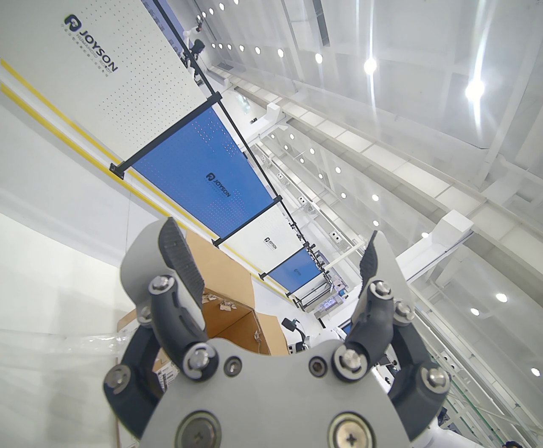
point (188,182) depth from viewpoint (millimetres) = 2217
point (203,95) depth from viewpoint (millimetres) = 1761
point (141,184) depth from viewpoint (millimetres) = 2039
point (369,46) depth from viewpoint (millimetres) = 6728
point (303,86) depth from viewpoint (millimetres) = 10594
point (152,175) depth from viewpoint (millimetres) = 2015
